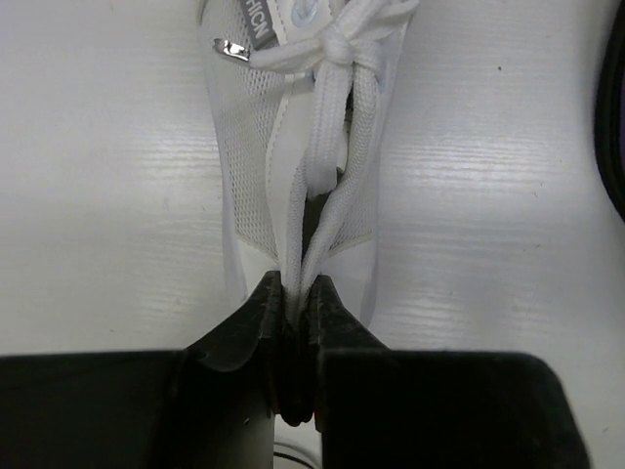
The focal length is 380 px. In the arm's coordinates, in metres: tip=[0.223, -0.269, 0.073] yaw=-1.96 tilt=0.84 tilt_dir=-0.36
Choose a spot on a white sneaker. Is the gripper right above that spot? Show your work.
White sneaker: pixel (300, 93)
Going straight down, the gripper lands at: (308, 264)
Gap right in the picture: about 0.002 m
Gap up in the picture: about 0.064 m
Picture right, in the arm's axes = (cos(yaw), sin(yaw)) = (cos(-1.96), sin(-1.96)) = (-0.379, -0.925)
Picture up, in the arm's axes = (-sin(yaw), cos(yaw)) = (0.925, -0.379)
Move = gap right * picture right + gap up * picture up = 0.002 * (-0.379, -0.925) + 0.064 * (0.925, -0.379) = (0.058, -0.026) m
Target = tip + move = (0.223, -0.269) + (0.058, -0.026) = (0.281, -0.295) m
Distance to move = sqrt(0.058^2 + (-0.026)^2) = 0.064 m
Lined up (within 0.02 m)? 0.064 >= 0.02, so no
